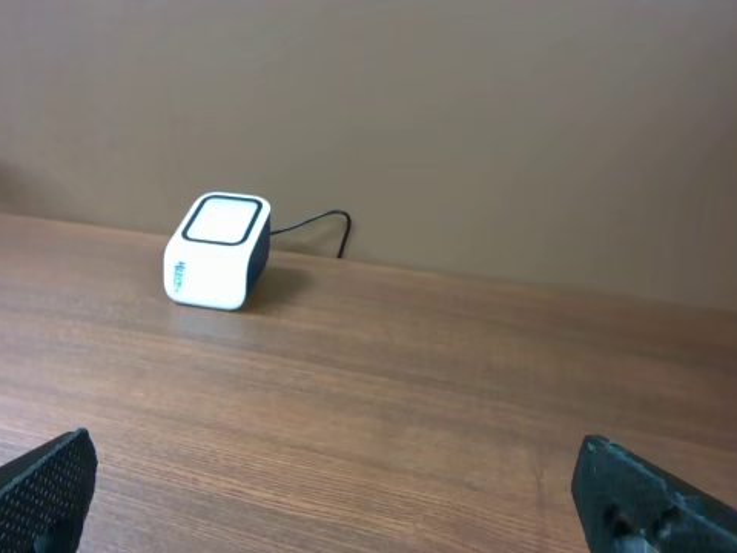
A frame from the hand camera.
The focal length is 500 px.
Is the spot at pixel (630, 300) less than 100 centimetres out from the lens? yes
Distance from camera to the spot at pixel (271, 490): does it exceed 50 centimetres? no
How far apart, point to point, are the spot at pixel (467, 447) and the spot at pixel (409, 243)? approx. 31.1 centimetres
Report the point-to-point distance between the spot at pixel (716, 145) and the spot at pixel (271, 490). approx. 53.6 centimetres
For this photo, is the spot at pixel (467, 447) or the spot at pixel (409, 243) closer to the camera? the spot at pixel (467, 447)
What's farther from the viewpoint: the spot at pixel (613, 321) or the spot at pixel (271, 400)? the spot at pixel (613, 321)
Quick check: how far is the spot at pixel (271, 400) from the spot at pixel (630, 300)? approx. 43.9 centimetres
